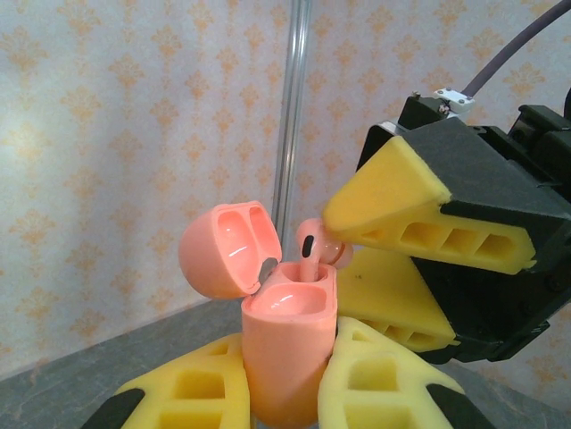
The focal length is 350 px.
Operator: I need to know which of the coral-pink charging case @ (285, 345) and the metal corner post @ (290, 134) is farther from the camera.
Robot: The metal corner post
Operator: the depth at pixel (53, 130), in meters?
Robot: About 0.511 meters
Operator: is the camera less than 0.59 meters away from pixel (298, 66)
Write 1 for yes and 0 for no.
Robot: 0
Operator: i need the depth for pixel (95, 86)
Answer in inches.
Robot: About 21.4 inches
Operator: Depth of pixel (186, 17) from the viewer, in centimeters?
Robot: About 63.3 centimeters
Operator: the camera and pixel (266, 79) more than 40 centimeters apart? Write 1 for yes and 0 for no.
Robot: 1
